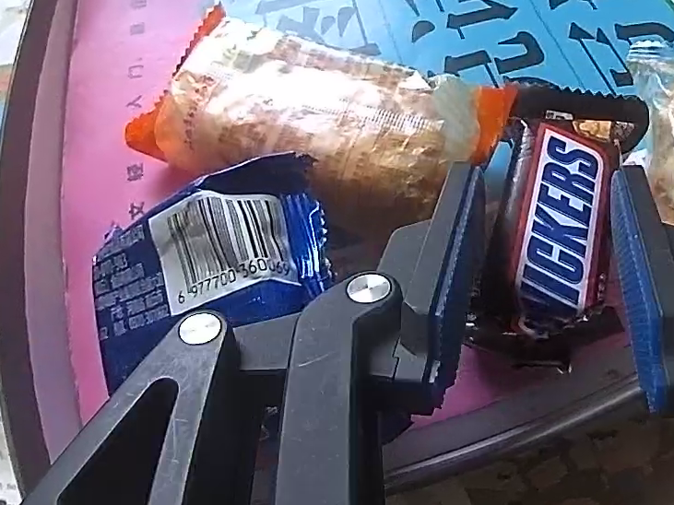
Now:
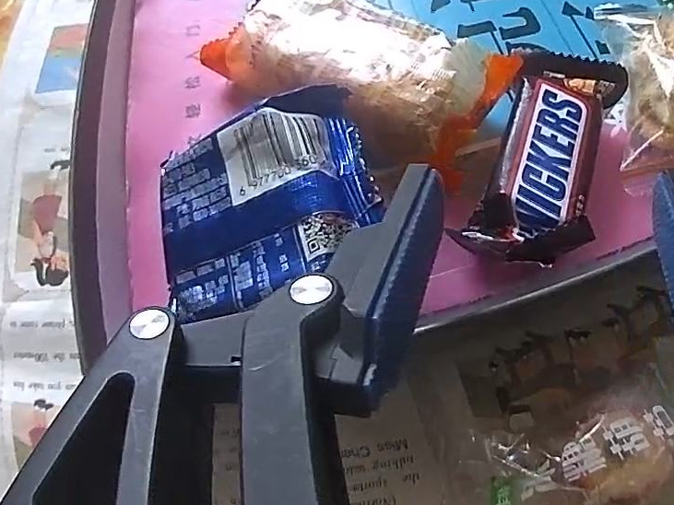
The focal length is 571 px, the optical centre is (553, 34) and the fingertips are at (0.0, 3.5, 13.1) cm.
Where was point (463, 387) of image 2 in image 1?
out of view
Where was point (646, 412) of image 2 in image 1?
out of view
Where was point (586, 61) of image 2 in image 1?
[599, 97]
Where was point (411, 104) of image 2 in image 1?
[397, 172]
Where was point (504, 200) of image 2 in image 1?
[507, 283]
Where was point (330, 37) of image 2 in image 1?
[280, 96]
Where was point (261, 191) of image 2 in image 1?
[202, 300]
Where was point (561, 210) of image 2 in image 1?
[578, 296]
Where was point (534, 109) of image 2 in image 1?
[538, 163]
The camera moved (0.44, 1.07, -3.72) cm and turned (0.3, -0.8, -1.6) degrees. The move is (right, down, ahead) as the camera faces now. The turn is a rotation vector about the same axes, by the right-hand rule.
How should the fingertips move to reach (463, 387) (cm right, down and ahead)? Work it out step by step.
Match in image 1: out of view, so can't triangulate
Depth: about 13.4 cm
Right of the camera: about -2.5 cm
Down from the camera: about 9.7 cm
Offset = (right, down, depth) - fingertips = (-2.5, 9.7, 13.4) - (0.0, 3.5, 13.1) = (-2.5, 6.2, 0.3) cm
Would closing now pinch that exact spot? no
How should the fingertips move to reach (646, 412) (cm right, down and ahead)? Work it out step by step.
Match in image 1: out of view, so can't triangulate
Depth: about 11.2 cm
Right of the camera: about 2.2 cm
Down from the camera: about 8.9 cm
Offset = (right, down, depth) - fingertips = (2.2, 8.9, 11.2) - (0.0, 3.5, 13.1) = (2.2, 5.4, -1.9) cm
Would closing now pinch that exact spot? no
